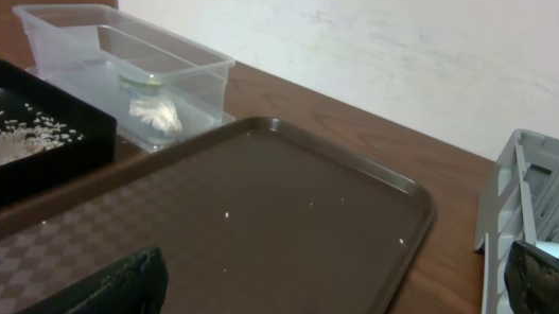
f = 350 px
Q: Along the approach direction, how far must the gripper still advance to reach the brown tray at pixel column 285, row 224? [centimetres] No need to be exact.
A: Close to 22 cm.
Q: How far do the arm's fingertips sit from the black tray at pixel column 29, row 175? [centimetres] No need to be exact.
A: 35 cm from the fingertips.
